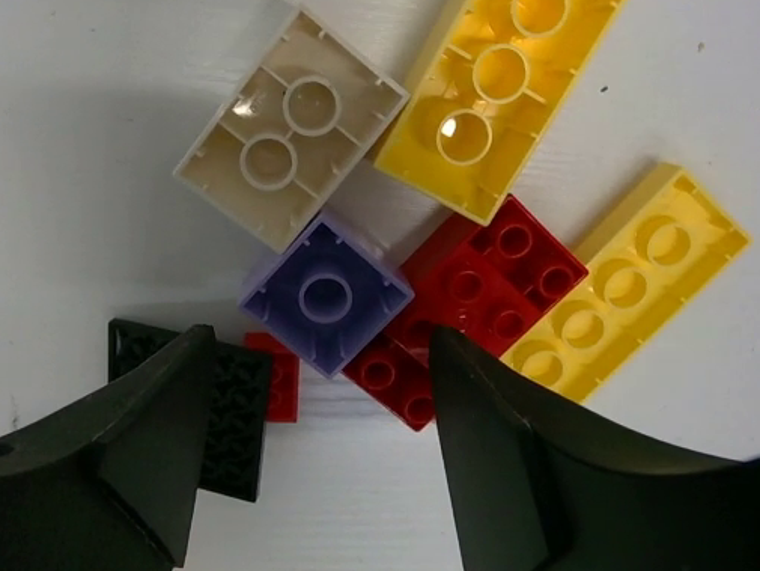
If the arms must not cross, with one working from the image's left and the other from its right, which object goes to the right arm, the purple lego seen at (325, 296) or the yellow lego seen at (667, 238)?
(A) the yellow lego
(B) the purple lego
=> A
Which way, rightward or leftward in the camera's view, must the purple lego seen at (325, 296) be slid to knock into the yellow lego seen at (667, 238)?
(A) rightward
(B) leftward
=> A
